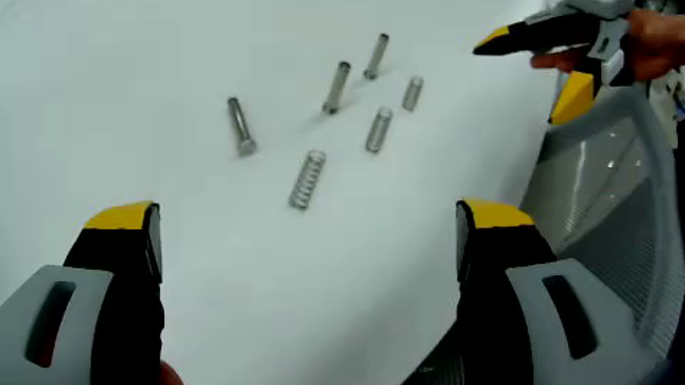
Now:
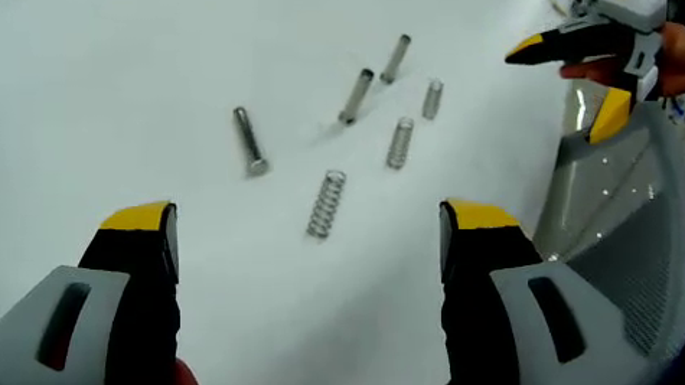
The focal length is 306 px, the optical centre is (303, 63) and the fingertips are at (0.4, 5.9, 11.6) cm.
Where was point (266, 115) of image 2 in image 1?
[256, 105]
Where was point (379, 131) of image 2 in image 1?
[360, 120]
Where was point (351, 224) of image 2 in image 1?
[329, 198]
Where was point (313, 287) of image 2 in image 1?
[292, 253]
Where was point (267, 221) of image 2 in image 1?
[253, 194]
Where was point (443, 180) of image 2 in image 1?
[420, 163]
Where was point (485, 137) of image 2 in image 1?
[464, 127]
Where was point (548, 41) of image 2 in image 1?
[515, 32]
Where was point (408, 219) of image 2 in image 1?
[384, 195]
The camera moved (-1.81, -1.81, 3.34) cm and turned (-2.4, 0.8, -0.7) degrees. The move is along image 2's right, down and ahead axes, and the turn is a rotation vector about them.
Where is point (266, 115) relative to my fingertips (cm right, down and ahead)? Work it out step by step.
In image 1: (256, 105)
Lens distortion: small
With the camera's turn undone = (256, 105) rotated by (2.4, -0.8, 0.7) degrees = (251, 91)
Parallax in y = 91 - 115 = -24 px
Pixels from centre = 91 - 63 = 28 px
Depth = (focal length × move down - pixels from centre × move ahead) / parallax = (306 × (-1.81) - 28 × 3.34) / (-24) = (-553.86 - 93.52) / (-24) = -647.38 / (-24) = 27.0 cm
Right of the camera = (x - centre x) × depth / focal length = (266 - 303) × 27.0 / 306 = -3.3 cm
Down from the camera = (y - centre y) × depth / focal length = (115 - 63) × 27.0 / 306 = 4.6 cm
Offset = (right, down, depth) - fingertips = (-3.3, 4.6, 27.0) - (0.4, 5.9, 11.6) = (-3.7, -1.3, 15.4) cm
Between the fingers? no
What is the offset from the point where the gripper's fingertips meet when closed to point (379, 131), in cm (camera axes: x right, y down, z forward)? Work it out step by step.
In image 1: (360, 120)
Lens distortion: too large to triangulate
Estimated depth ≈ 27.2 cm
Right of the camera ≈ 7.1 cm
Down from the camera ≈ 6.3 cm
Offset = (right, down, depth) - fingertips = (7.1, 6.3, 27.2) - (0.4, 5.9, 11.6) = (6.7, 0.4, 15.6) cm
Between the fingers? no
